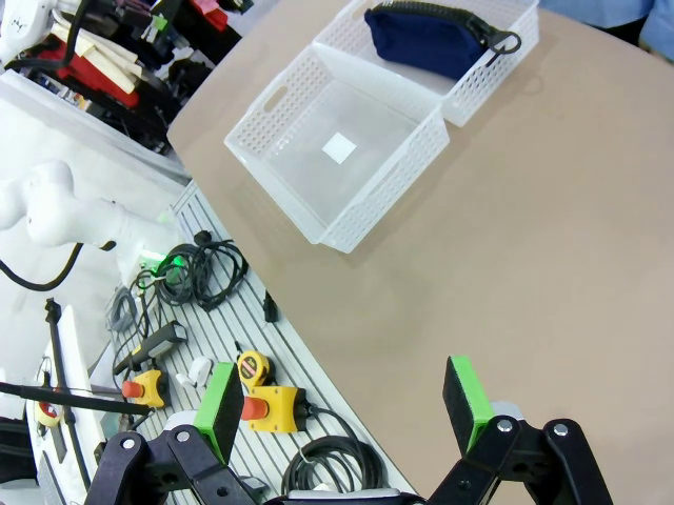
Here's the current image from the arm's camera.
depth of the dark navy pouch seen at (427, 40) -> Roughly 44.6 cm.
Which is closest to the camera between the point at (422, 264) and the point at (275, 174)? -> The point at (422, 264) is in front.
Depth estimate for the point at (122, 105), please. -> About 176.9 cm.
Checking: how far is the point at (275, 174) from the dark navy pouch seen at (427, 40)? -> 30.6 cm or so.
